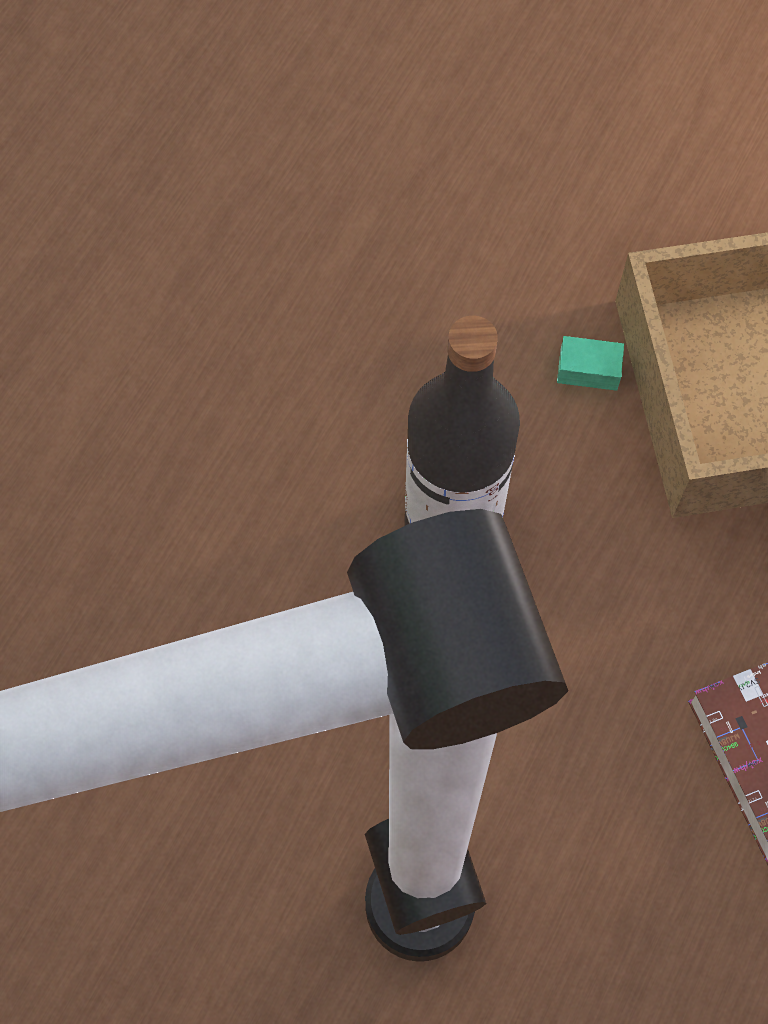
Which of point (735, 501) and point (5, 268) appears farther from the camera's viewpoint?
point (5, 268)

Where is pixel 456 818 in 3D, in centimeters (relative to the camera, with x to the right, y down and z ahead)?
(3.4, 14.4, 73.0)

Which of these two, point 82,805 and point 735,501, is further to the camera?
point 735,501

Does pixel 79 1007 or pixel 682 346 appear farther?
pixel 682 346

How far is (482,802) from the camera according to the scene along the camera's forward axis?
44.99 inches

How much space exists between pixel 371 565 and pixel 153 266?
84.5 cm

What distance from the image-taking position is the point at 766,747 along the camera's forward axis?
3.714ft

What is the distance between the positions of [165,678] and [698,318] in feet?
2.774

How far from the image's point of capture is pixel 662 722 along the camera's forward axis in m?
1.166

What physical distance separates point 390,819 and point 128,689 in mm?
290

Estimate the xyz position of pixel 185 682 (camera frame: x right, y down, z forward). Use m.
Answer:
(-0.070, 0.060, 0.551)

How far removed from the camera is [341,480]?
1.243 meters

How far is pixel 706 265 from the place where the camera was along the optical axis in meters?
1.255

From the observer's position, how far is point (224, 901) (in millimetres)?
1115

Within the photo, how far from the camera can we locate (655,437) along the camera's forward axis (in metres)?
1.243

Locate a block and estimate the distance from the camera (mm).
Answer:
(590, 363), 1257 mm

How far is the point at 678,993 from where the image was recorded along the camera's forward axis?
109.1 centimetres

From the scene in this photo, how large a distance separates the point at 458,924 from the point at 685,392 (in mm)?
471
